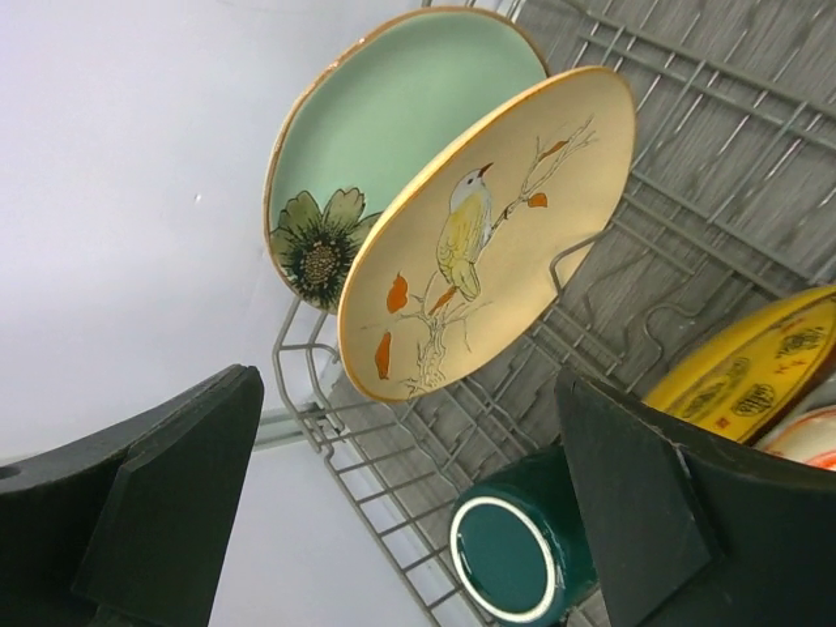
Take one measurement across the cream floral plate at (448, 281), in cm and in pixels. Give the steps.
Physical span ~ 18.8 cm
Edges: (349, 374), (630, 93)
Span in the image = sqrt((630 - 349)**2 + (374 - 93)**2) = 397 px
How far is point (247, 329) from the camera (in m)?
0.459
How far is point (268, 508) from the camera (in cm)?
47.8
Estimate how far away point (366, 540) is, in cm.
50.0
